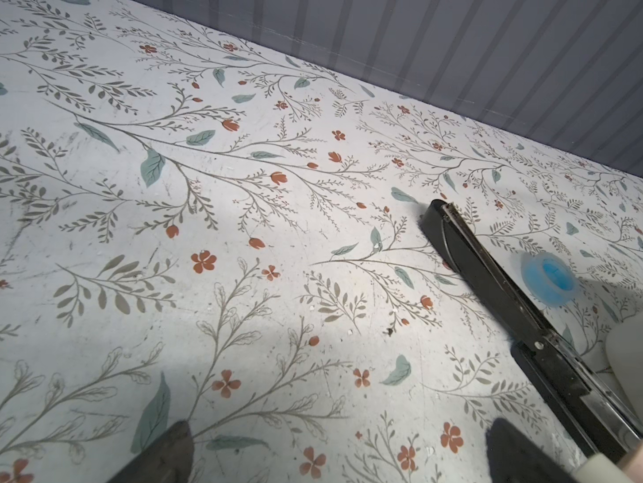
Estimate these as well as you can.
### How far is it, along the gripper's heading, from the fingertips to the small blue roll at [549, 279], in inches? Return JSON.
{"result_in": 7.4}

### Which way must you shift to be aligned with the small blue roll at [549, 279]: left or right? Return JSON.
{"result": "right"}

